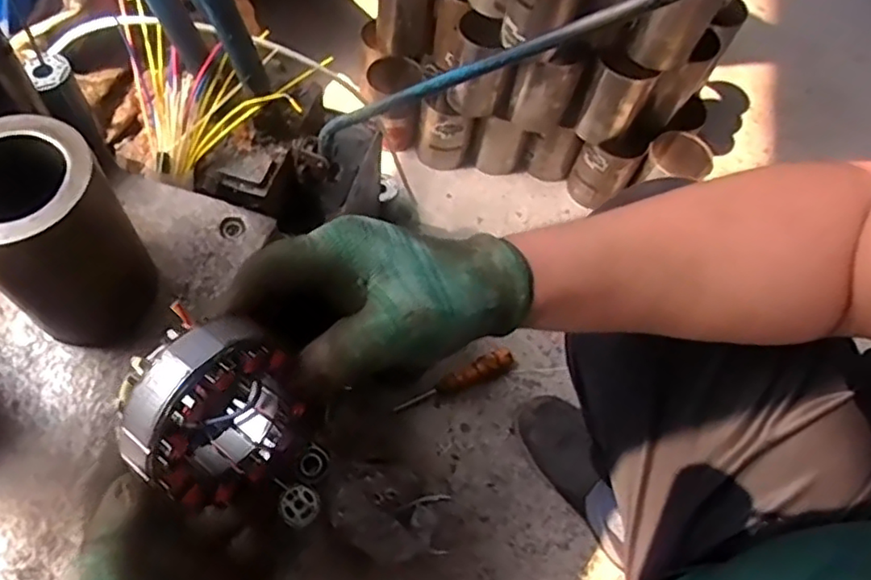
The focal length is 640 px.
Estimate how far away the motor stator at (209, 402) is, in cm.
29.8
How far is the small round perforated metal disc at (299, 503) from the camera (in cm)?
81.9
